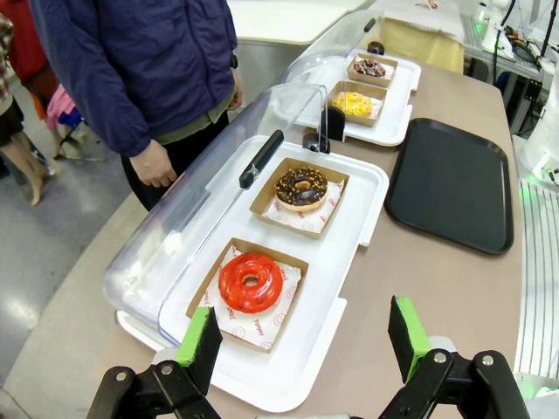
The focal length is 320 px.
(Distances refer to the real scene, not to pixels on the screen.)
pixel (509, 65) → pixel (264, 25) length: 124.6 centimetres
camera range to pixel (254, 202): 53.4 centimetres
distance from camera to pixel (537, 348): 46.2 centimetres
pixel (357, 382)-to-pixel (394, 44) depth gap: 95.6 centimetres
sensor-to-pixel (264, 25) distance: 118.7 centimetres
